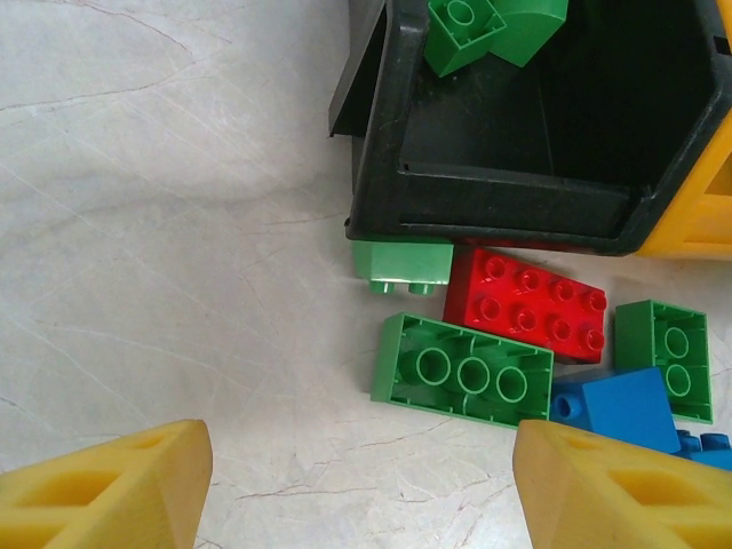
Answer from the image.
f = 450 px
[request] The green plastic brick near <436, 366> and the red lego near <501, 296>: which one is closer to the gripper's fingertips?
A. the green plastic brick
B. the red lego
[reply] A
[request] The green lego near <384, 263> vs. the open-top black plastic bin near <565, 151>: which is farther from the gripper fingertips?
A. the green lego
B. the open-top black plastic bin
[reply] B
